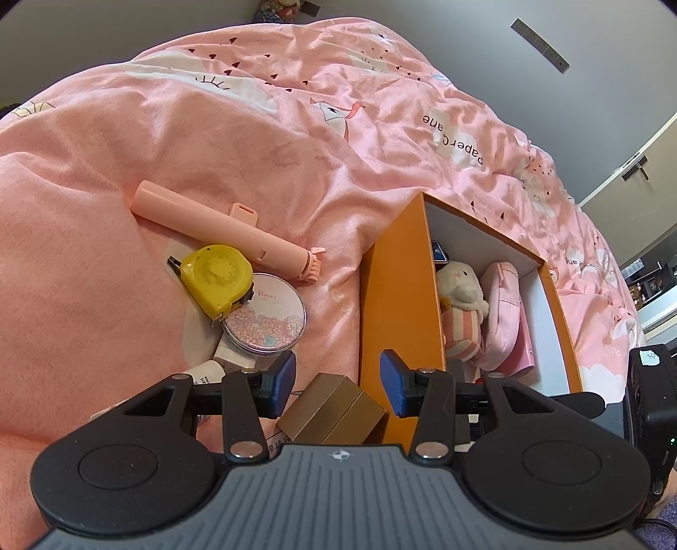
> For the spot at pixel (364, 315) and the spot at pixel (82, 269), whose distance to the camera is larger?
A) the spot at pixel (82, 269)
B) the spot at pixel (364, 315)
B) the spot at pixel (364, 315)
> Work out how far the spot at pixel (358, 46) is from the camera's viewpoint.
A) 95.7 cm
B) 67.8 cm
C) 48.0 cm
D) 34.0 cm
B) 67.8 cm
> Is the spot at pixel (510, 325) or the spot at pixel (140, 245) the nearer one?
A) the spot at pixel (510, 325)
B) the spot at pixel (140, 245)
B) the spot at pixel (140, 245)
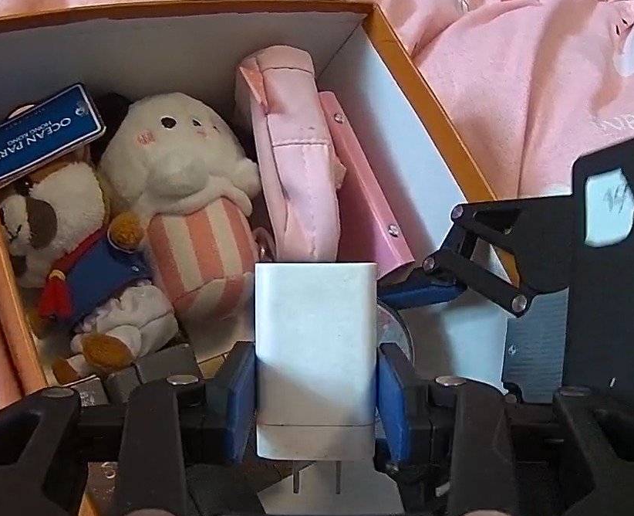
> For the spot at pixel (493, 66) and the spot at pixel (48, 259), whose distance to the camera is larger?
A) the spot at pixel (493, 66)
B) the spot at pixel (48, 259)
A) the spot at pixel (493, 66)
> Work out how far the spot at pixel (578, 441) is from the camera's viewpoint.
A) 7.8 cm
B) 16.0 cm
A) 7.8 cm
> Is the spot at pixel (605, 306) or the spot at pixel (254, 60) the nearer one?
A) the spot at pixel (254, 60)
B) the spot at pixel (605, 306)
B) the spot at pixel (605, 306)
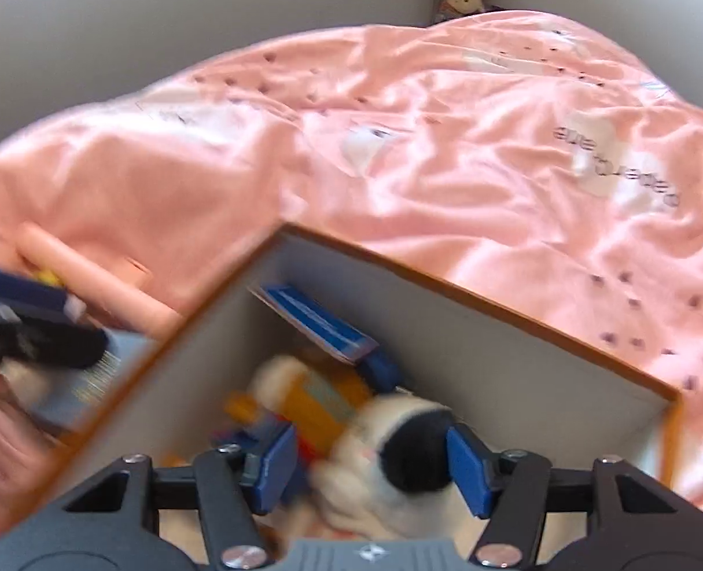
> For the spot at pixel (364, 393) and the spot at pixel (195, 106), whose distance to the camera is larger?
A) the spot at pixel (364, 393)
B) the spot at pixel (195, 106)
B) the spot at pixel (195, 106)
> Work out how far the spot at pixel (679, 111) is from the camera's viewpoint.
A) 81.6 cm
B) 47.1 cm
B) 47.1 cm
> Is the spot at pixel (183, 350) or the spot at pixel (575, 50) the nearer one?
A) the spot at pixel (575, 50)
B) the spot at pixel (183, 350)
B) the spot at pixel (183, 350)
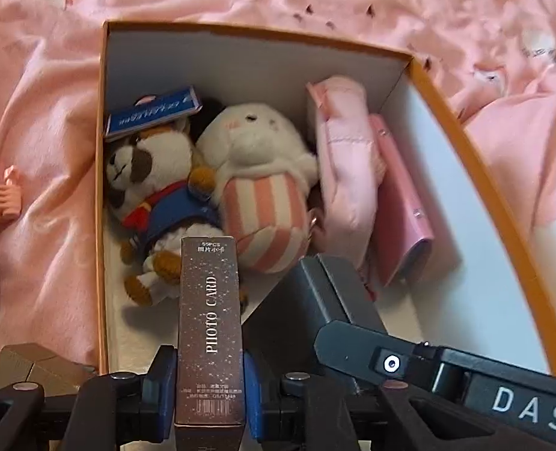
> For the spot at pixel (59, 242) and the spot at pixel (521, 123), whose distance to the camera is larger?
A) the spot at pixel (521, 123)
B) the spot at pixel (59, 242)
A) the spot at pixel (521, 123)
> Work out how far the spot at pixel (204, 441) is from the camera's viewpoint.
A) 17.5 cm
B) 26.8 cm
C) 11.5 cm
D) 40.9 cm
C) 11.5 cm
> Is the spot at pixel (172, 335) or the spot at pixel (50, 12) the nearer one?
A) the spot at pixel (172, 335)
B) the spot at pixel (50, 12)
A) the spot at pixel (172, 335)
